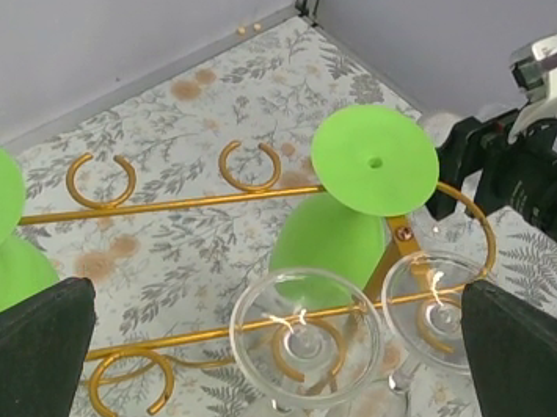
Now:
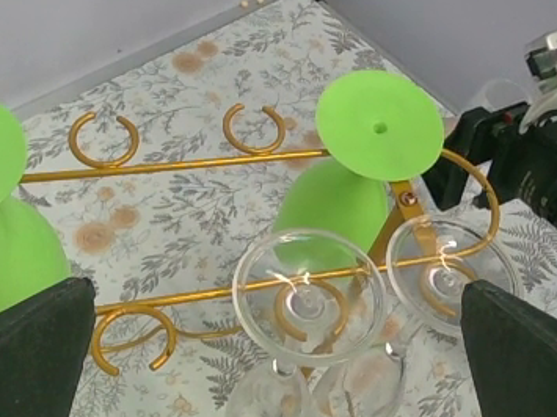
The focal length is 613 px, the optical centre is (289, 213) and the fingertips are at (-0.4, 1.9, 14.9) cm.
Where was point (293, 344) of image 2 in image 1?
[290, 385]
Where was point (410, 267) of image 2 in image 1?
[406, 303]
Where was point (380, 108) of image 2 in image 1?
[375, 143]
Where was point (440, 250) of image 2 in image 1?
[436, 285]
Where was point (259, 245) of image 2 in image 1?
[255, 285]
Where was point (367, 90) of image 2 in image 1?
[363, 125]
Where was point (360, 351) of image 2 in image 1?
[361, 388]
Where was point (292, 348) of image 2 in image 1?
[290, 390]
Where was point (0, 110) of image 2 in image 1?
out of view
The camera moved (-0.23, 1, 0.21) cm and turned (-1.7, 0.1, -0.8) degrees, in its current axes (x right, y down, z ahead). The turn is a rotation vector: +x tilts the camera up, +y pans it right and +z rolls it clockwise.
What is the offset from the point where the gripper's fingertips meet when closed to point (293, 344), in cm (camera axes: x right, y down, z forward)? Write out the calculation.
In image 1: (290, 385)
Lens distortion: small
Corrected for the turn = (290, 385) rotated by (1.7, -0.1, 0.8) degrees = (287, 366)
Parallax in y = 366 - 344 = 22 px
Pixels from centre = 366 - 213 = 153 px
Depth = (focal length * move down - pixels from centre * move ahead) / parallax = (613 * 1 - 153 * 0.21) / 22 = (613 - 32.13) / 22 = 580.87 / 22 = 26.4 cm
Right of the camera = (x - centre x) * depth / focal length = (293 - 289) * 26.4 / 613 = 0.2 cm
Down from the camera = (y - centre y) * depth / focal length = (344 - 213) * 26.4 / 613 = 5.6 cm
From the fingertips = (right, down, depth) - fingertips = (0.2, 5.6, 26.4) - (-0.4, 1.9, 14.9) = (0.6, 3.7, 11.5) cm
Between the fingers? no
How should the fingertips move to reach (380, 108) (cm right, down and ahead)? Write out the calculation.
In image 1: (375, 143)
Lens distortion: small
Corrected for the turn = (375, 143) rotated by (1.7, -0.1, 0.8) degrees = (375, 126)
Parallax in y = 126 - 108 = 18 px
Pixels from centre = 126 - 213 = -87 px
Depth = (focal length * move down - pixels from centre * move ahead) / parallax = (613 * 1 - (-87) * 0.21) / 18 = (613 - (-18.27)) / 18 = 631.27 / 18 = 35.1 cm
Right of the camera = (x - centre x) * depth / focal length = (380 - 289) * 35.1 / 613 = 5.2 cm
Down from the camera = (y - centre y) * depth / focal length = (108 - 213) * 35.1 / 613 = -6.0 cm
From the fingertips = (right, down, depth) - fingertips = (5.2, -6.0, 35.1) - (-0.4, 1.9, 14.9) = (5.6, -7.9, 20.2) cm
Between the fingers? no
